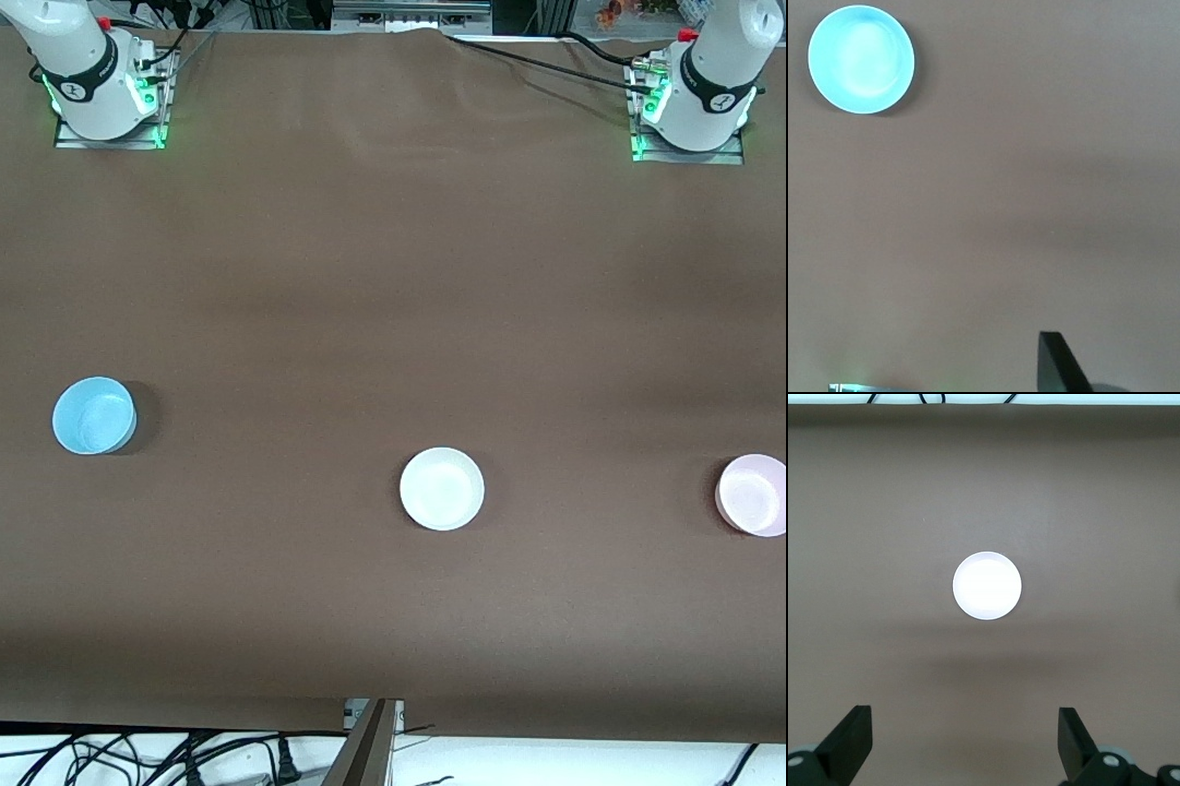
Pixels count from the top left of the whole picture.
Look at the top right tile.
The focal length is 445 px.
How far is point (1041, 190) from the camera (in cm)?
59.7
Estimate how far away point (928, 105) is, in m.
0.560
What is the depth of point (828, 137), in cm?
57.1
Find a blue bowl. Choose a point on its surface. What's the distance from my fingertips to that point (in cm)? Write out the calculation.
Where the fingertips would meet: pixel (911, 341), depth ≈ 16.4 cm
Blue bowl: pixel (861, 60), depth ≈ 54.0 cm
Ahead = object depth − fingertip depth = 54.0 − 16.4 = 37.6 cm
Right of the fingertips ≈ -8.6 cm
Down from the fingertips ≈ -20.5 cm
Straight-line distance = √(ahead² + right² + down²) = √(37.6² + (-8.6)² + (-20.5)²) = 43.7 cm
